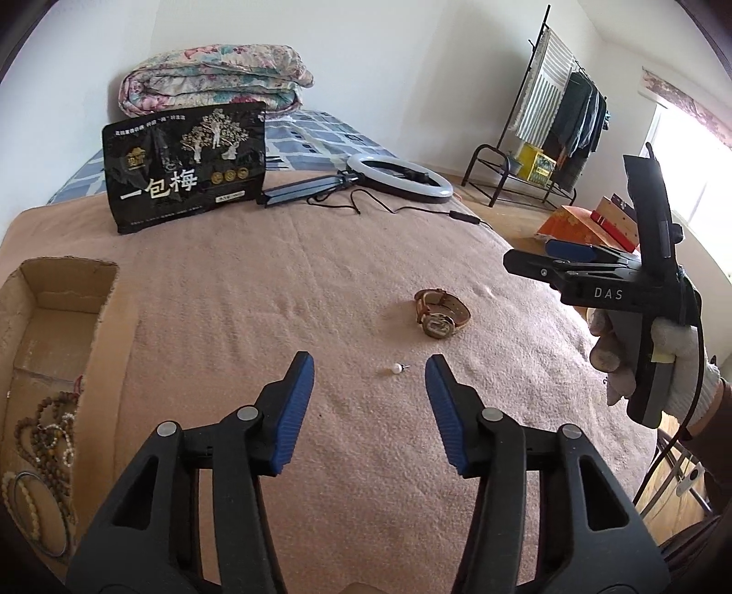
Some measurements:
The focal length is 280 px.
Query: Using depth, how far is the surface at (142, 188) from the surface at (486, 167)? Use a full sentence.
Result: The distance of the surface at (142, 188) from the surface at (486, 167) is about 238.5 centimeters.
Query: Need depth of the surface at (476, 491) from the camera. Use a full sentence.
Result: From where the picture was taken, the surface at (476, 491) is about 16.3 centimeters away.
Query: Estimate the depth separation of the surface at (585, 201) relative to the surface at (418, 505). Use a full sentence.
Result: Measured from the camera, the surface at (585, 201) sits behind the surface at (418, 505) by 208.2 centimeters.
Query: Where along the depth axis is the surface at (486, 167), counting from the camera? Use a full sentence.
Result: From the lens, the surface at (486, 167) is about 206.3 centimeters away.
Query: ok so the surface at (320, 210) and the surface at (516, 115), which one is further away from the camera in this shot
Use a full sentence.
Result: When the surface at (320, 210) and the surface at (516, 115) are compared by camera distance, the farther is the surface at (516, 115).
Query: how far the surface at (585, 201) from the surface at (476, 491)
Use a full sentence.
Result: The distance separating the surface at (585, 201) and the surface at (476, 491) is roughly 324.3 centimeters.
